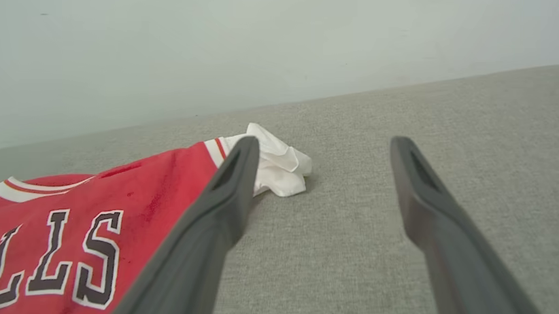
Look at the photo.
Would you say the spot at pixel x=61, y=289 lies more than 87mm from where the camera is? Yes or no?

Yes.

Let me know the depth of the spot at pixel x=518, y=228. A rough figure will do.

192mm.

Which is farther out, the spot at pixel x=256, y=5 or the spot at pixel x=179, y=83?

The spot at pixel x=179, y=83.

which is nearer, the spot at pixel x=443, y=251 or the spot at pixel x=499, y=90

The spot at pixel x=443, y=251.

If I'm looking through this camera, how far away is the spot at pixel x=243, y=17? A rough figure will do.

525mm.

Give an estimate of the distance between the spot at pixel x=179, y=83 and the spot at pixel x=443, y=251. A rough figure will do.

605mm.

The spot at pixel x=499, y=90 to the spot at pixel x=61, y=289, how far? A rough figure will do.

410mm.

